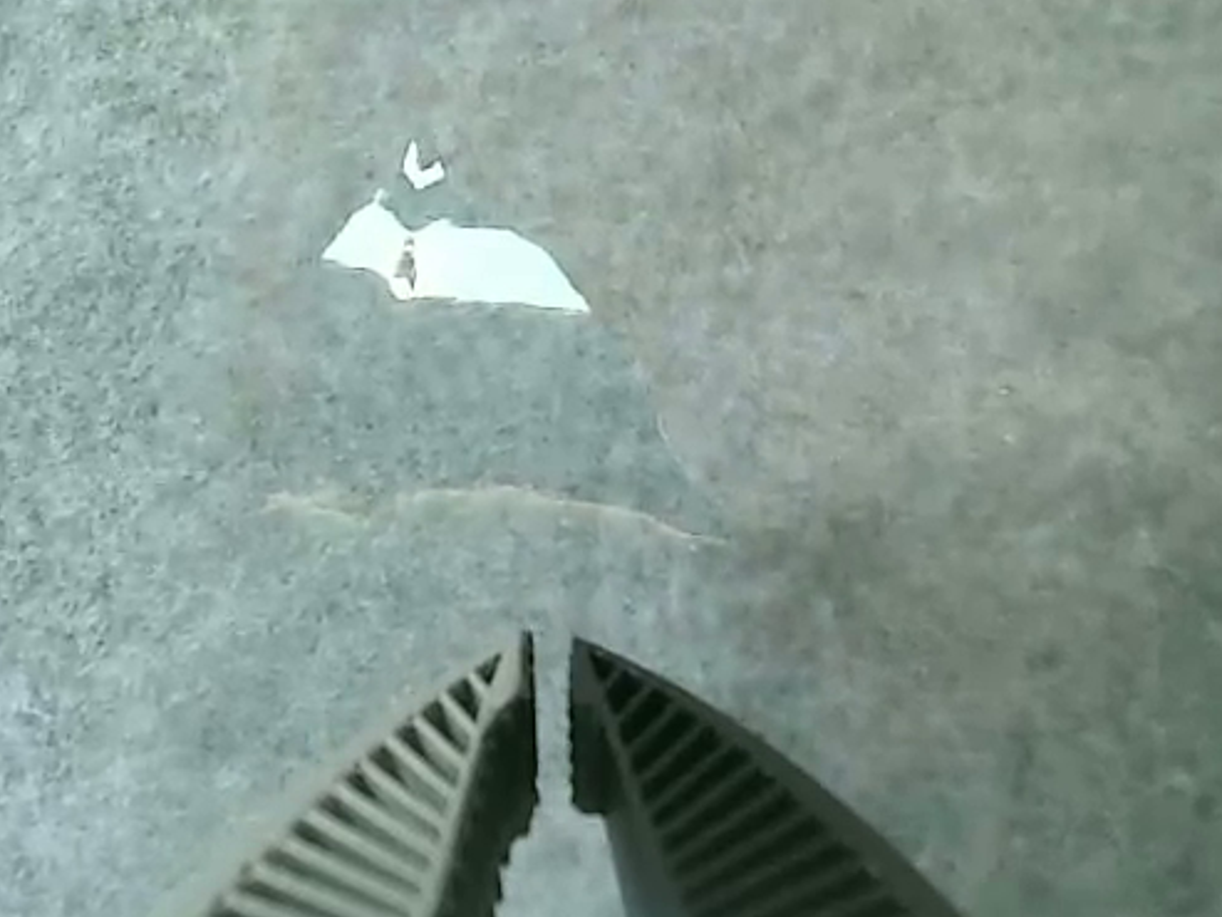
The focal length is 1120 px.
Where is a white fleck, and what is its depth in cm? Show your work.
Location: (459, 261)
Edges: (451, 301), (470, 227)
Apparent size = √((470 - 451)² + (301 - 227)²) = 76 px
Physical size ≈ 1.4 cm
Distance from the camera = focal length · physical size / apparent size = 1120 · 1.4 / 76 = 20.6 cm
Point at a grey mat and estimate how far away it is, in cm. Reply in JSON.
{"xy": [945, 387], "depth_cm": 17.1}
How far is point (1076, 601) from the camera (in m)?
0.159
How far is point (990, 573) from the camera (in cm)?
16.3
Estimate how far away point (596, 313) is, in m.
0.191
